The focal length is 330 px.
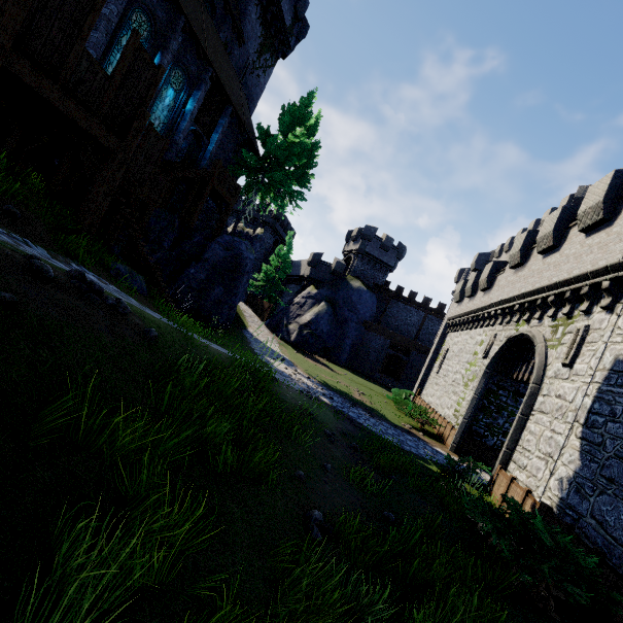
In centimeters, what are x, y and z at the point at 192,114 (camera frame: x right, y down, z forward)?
(-683, -1119, 1881)

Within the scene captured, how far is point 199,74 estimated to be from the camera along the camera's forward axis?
18671 mm

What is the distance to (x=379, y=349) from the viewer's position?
124ft

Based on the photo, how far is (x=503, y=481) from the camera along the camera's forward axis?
37.3 ft

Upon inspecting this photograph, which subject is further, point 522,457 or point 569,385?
point 522,457

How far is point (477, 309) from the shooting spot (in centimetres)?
2189

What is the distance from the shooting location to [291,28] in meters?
29.3

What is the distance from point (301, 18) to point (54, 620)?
38996 mm

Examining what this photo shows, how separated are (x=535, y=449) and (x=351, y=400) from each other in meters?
9.38

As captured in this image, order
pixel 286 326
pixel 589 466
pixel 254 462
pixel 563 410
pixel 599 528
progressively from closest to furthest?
pixel 254 462 → pixel 599 528 → pixel 589 466 → pixel 563 410 → pixel 286 326

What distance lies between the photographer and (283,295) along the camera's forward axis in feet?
168

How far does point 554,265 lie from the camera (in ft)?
45.6

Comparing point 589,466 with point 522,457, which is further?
point 522,457

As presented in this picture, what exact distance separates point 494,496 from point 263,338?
19.9 meters

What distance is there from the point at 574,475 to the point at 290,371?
1311 cm

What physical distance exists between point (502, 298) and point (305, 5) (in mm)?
30081

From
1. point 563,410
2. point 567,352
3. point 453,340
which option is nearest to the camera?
point 563,410

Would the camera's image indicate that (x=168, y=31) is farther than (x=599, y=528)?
Yes

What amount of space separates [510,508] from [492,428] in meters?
10.5

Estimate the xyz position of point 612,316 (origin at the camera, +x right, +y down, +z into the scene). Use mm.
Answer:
(9019, 170, 9966)

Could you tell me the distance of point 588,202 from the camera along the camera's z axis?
12236mm

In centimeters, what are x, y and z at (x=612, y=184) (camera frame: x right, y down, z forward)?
(1028, -432, 1139)

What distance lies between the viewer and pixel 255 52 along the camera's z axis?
2708 cm
